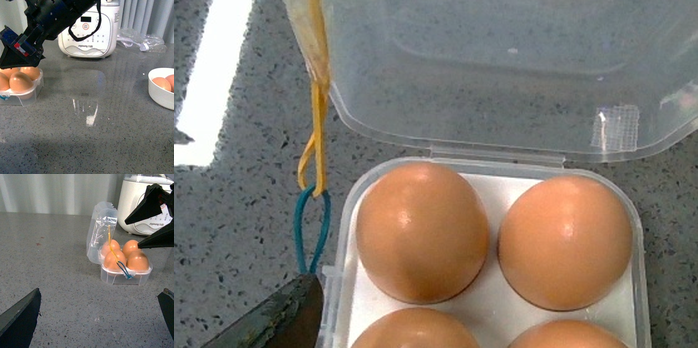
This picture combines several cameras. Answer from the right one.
From the viewpoint of this photo, the box at (638, 286) is six inches away.
The lateral correction needed for the box at (638, 286) is to the right.
